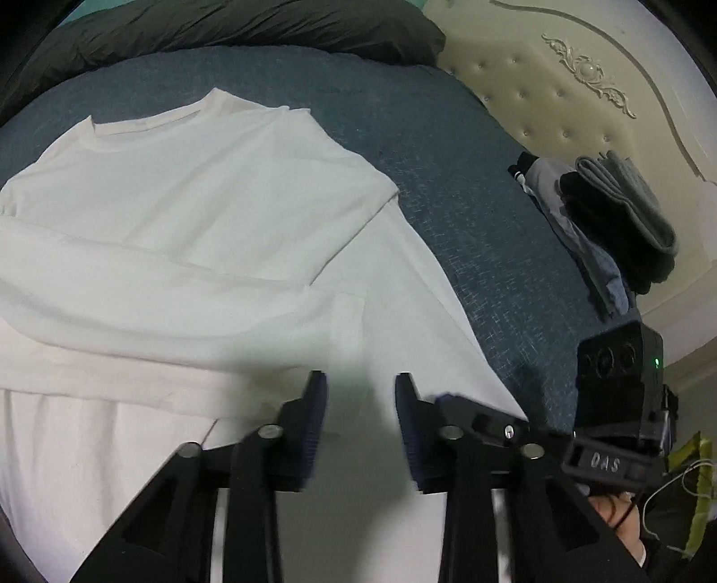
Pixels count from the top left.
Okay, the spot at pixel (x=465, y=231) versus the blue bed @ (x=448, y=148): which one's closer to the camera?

the spot at pixel (x=465, y=231)

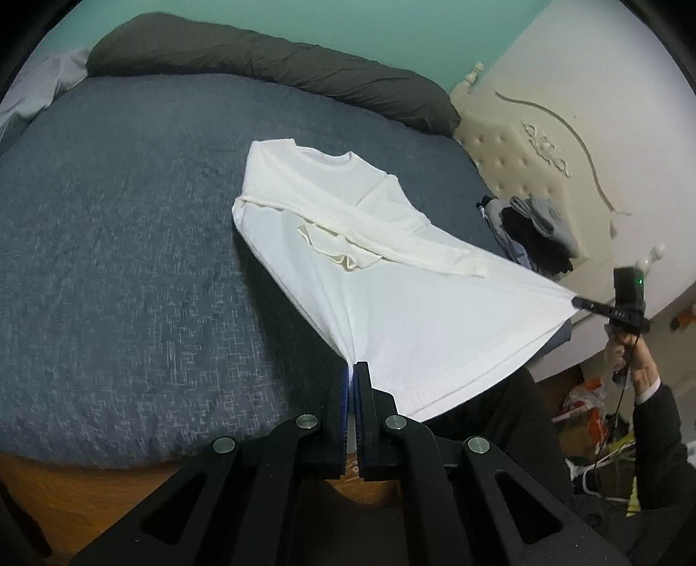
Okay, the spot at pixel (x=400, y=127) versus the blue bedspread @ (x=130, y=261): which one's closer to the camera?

the blue bedspread @ (x=130, y=261)

